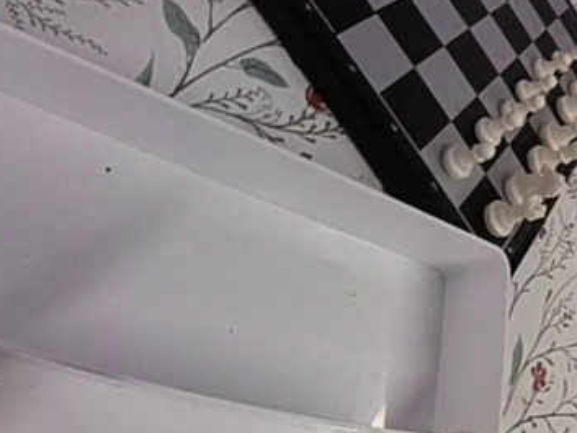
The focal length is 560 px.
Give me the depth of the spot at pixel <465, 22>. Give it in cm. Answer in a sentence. The spot at pixel <465, 22> has a depth from the camera of 28.7 cm.
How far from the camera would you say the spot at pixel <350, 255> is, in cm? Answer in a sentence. The spot at pixel <350, 255> sits 22.3 cm from the camera.
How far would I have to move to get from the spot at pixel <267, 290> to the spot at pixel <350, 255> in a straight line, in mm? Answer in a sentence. The segment joining the spot at pixel <267, 290> and the spot at pixel <350, 255> has a length of 41 mm.
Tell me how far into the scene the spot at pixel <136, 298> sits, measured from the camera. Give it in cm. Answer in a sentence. The spot at pixel <136, 298> sits 17.5 cm from the camera.
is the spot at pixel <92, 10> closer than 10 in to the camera Yes
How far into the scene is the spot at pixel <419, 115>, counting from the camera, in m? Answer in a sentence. The range from the camera to the spot at pixel <419, 115> is 0.246 m.
